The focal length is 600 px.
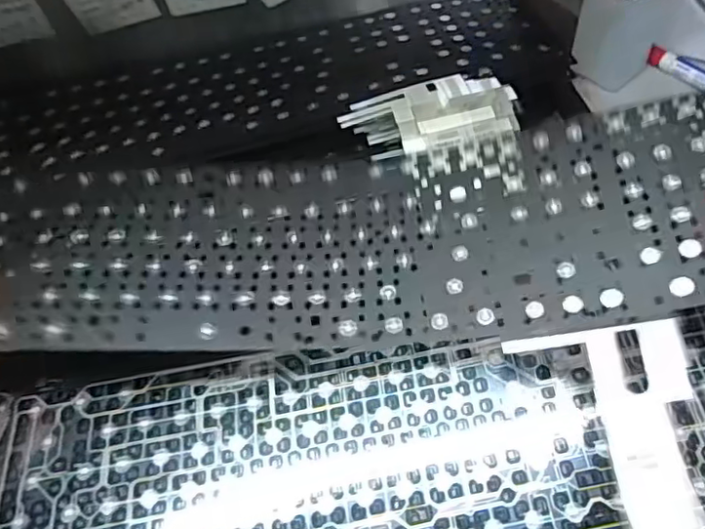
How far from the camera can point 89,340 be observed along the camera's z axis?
0.31 meters

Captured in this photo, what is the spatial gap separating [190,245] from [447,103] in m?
0.20

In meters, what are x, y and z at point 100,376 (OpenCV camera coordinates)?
(-0.136, 0.061, 0.354)

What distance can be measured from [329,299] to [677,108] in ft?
0.71

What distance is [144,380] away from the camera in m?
0.34

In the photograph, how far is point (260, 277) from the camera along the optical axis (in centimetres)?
33.2

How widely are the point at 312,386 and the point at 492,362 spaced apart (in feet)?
0.32

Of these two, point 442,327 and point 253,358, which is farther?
point 253,358

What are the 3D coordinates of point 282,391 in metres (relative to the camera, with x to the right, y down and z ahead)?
(-0.035, 0.067, 0.328)

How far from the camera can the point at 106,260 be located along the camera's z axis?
0.34m

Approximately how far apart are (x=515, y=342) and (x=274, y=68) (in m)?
0.33

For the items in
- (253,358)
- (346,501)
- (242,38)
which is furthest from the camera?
(242,38)

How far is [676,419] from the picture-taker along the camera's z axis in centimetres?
28.2

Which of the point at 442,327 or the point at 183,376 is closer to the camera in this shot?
the point at 442,327

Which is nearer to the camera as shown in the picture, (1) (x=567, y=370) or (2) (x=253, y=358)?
(1) (x=567, y=370)

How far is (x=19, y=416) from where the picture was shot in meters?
0.35

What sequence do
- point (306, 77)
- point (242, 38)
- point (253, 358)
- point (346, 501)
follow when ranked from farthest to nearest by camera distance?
point (242, 38) → point (306, 77) → point (253, 358) → point (346, 501)

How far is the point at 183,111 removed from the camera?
0.49 metres

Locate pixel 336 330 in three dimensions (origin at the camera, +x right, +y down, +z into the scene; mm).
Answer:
(-7, 34, 314)

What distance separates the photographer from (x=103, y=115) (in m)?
0.50

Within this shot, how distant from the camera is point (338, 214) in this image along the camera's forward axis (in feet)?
1.15

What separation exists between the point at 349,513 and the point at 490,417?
0.271ft

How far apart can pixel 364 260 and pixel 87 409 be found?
0.17 m
